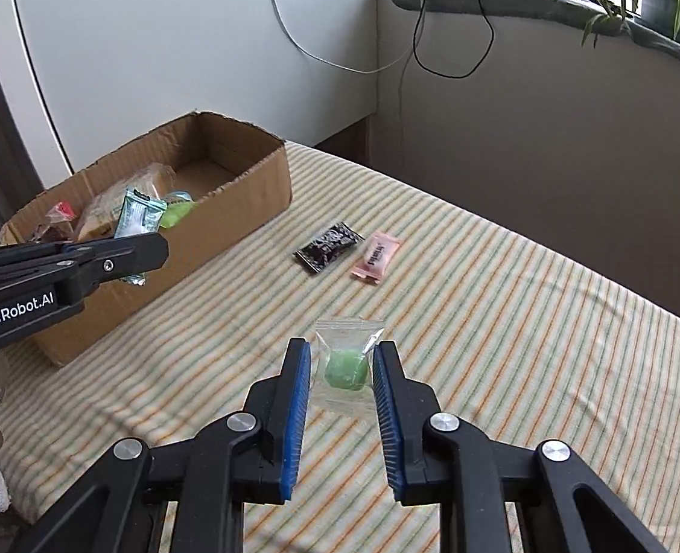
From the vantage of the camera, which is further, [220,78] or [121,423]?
[220,78]

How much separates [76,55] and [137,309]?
0.291 meters

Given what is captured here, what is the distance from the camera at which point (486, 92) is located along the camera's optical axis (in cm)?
57.1

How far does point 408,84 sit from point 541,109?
0.270 metres

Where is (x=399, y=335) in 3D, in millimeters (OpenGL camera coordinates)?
(39, -39, -240)

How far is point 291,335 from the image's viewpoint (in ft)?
0.803

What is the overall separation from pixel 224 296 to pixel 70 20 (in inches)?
13.54

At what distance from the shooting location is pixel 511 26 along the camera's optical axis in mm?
466

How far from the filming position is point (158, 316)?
0.253 m

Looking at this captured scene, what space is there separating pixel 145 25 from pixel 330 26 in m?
0.338

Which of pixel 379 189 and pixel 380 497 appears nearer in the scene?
pixel 380 497

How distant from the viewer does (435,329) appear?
24.2cm

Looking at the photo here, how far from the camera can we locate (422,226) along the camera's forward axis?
0.309 meters

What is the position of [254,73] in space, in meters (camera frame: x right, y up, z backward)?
(-0.127, 0.300, -0.482)

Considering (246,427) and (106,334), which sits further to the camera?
(106,334)

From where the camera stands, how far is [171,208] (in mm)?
232

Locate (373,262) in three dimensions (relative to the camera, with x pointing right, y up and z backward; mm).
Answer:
(25, 10, -280)

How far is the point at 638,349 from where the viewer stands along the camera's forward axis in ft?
0.689

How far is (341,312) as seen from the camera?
0.255 m

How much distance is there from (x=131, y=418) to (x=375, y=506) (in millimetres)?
156

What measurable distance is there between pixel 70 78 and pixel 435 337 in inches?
17.21

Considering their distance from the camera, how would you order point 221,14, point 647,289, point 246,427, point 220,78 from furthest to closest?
point 647,289 → point 220,78 → point 221,14 → point 246,427

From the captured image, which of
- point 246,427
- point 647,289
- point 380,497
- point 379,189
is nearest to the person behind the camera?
point 246,427
